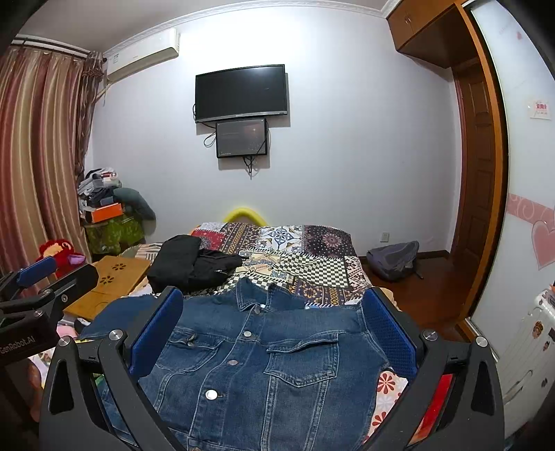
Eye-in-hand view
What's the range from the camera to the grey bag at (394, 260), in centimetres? Around 146.6 centimetres.
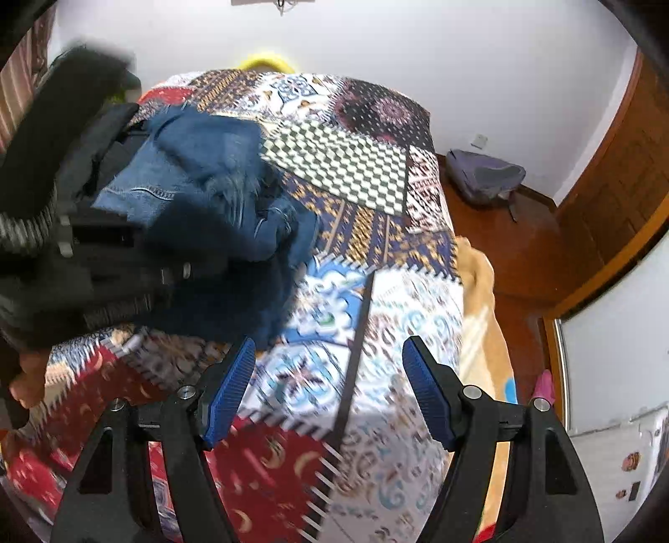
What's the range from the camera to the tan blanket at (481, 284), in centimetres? Around 26.5 centimetres.
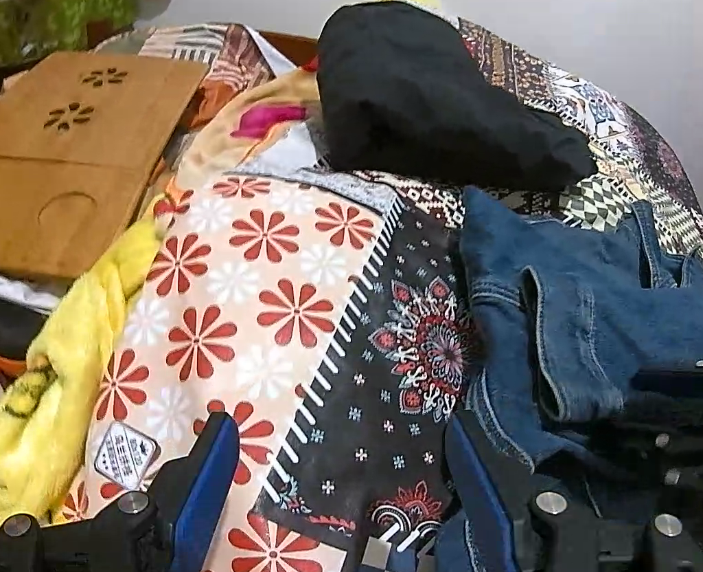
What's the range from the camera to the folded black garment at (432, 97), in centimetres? Around 31.0 centimetres.
